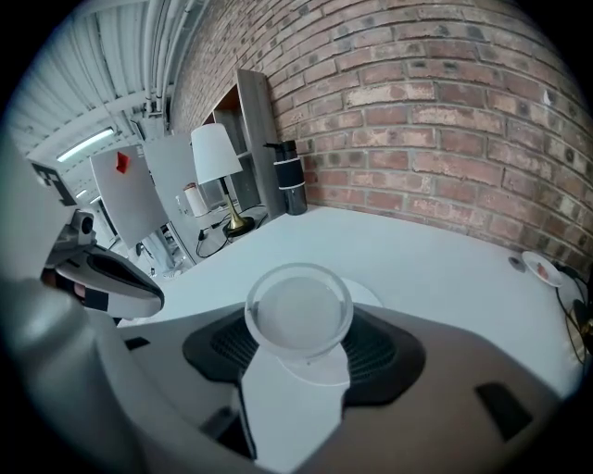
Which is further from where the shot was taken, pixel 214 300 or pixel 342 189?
pixel 342 189

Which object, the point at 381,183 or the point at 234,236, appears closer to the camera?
the point at 381,183

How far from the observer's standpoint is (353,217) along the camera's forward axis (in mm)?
417

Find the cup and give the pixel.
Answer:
(298,310)

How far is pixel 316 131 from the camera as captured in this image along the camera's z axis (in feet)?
1.291

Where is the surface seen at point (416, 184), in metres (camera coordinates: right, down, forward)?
(0.299, -0.133, 0.288)

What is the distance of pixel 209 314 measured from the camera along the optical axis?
2.48 inches

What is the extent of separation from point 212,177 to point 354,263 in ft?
1.447

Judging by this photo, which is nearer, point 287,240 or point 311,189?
point 287,240

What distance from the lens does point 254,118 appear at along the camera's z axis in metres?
0.399

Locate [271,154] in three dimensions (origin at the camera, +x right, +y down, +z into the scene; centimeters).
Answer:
(-11.0, -32.2, 49.7)

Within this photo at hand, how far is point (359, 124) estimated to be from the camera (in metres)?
0.304

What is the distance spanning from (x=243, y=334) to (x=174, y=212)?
1.680m

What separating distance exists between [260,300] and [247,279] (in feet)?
0.693

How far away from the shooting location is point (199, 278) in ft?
0.936

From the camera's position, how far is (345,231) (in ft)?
1.170

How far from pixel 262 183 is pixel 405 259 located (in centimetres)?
50.3

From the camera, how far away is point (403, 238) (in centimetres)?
29.1

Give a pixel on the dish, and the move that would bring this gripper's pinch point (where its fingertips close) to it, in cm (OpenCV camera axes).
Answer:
(369, 295), offset (10.6, 3.3, 7.5)
